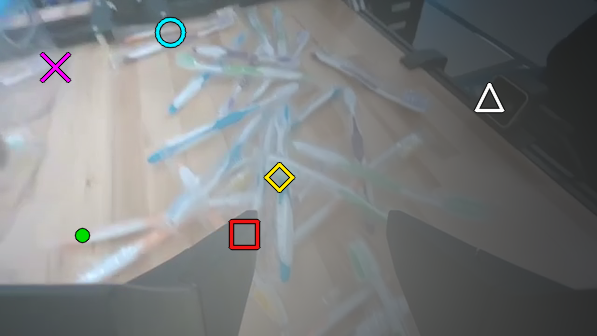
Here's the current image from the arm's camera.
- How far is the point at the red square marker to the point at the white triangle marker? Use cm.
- ~33.2 cm
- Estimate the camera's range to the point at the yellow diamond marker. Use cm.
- ~25.8 cm
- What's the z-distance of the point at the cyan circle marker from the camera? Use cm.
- ~49.8 cm
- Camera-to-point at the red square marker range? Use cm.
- ~8.4 cm
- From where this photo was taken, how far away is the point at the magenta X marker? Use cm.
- ~44.1 cm
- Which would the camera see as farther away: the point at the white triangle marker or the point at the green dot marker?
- the point at the white triangle marker
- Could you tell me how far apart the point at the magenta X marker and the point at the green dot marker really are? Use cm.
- ~31.9 cm
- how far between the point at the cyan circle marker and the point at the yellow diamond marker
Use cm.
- ~39.1 cm
